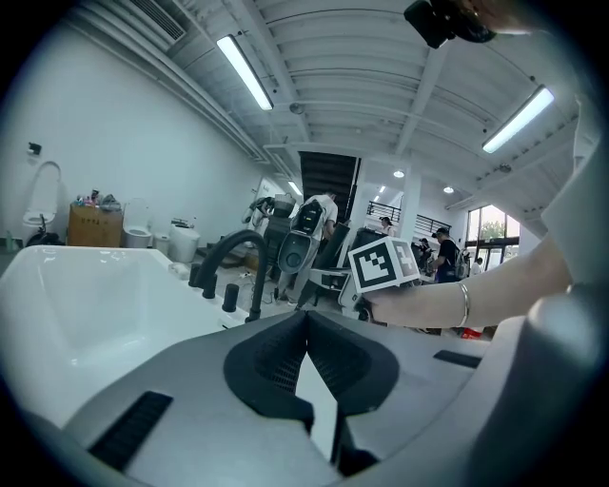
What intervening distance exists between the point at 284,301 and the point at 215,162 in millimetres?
3480

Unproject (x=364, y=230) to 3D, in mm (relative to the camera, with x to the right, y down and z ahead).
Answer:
(1271, -176, 2996)

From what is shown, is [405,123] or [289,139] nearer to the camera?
[405,123]

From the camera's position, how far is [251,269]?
3029 millimetres

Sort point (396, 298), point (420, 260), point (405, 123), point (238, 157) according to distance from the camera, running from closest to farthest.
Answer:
point (396, 298) → point (405, 123) → point (420, 260) → point (238, 157)

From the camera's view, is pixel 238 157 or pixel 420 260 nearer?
pixel 420 260

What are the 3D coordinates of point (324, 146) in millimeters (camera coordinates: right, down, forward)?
(426, -2110, 2966)

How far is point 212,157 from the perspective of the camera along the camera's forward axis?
9.142ft

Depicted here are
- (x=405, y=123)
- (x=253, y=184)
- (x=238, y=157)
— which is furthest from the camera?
(x=253, y=184)

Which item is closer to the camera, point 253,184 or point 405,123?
point 405,123

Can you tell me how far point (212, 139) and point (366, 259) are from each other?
13.182 ft

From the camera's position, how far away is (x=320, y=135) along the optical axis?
2982 millimetres

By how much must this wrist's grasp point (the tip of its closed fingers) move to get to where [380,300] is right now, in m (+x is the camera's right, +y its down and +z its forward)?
(0.106, 0.042, 0.090)

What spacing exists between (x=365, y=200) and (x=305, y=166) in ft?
6.54

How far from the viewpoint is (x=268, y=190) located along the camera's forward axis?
17.762ft

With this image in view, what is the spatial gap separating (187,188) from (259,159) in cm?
230.4

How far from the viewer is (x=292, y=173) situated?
488.5 cm

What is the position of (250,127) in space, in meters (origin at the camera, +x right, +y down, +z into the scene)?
(-1.441, -2.878, 3.054)

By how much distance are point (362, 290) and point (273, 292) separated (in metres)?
2.34

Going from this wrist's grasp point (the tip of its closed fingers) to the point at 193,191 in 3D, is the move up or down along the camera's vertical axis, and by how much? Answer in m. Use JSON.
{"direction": "up", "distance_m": 1.099}

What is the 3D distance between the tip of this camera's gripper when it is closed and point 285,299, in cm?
224.8

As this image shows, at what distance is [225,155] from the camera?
10.162ft

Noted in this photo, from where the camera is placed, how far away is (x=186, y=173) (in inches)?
91.21

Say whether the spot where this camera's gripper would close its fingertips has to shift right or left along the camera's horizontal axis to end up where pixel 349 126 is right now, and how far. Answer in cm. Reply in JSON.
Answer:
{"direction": "right", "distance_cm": 87.8}

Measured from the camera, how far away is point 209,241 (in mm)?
3458

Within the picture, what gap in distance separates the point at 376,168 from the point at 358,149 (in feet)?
3.57

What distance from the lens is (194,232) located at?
95.57 inches
